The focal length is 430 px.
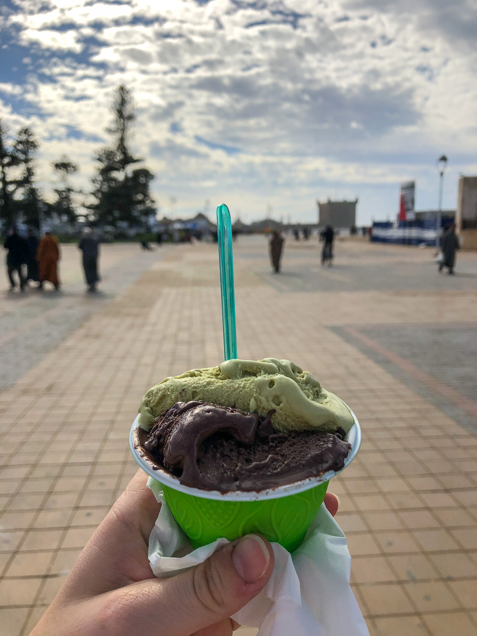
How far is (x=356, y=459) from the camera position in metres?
3.53

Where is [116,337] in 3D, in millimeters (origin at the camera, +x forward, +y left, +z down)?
(7312, 2080, 338)

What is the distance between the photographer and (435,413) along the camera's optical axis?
4273mm

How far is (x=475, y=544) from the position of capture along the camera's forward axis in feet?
8.56

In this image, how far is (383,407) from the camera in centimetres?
440

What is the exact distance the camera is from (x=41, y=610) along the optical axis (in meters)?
2.21

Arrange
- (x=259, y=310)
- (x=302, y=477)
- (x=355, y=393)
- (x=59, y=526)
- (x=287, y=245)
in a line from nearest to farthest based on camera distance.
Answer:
(x=302, y=477) < (x=59, y=526) < (x=355, y=393) < (x=259, y=310) < (x=287, y=245)

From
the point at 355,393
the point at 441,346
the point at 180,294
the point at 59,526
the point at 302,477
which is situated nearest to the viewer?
the point at 302,477

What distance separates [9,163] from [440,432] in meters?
60.2

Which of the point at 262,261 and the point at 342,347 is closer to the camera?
the point at 342,347

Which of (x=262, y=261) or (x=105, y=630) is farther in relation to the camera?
(x=262, y=261)

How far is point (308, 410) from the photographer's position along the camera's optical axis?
4.02ft

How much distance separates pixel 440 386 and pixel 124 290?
386 inches

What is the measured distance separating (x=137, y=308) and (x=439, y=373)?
671cm

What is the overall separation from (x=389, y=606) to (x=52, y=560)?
1.89m

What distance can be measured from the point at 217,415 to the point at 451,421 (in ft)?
12.1

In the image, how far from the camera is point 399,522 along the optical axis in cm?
279

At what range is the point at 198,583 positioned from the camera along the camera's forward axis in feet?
3.99

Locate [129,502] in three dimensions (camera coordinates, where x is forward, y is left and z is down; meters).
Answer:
(1.49, 0.38, 0.64)

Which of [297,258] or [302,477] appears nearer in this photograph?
[302,477]

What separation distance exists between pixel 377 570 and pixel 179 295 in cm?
969

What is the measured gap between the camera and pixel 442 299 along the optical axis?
1038 cm

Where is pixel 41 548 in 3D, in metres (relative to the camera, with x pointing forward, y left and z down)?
(2.61, 1.20, 1.40)
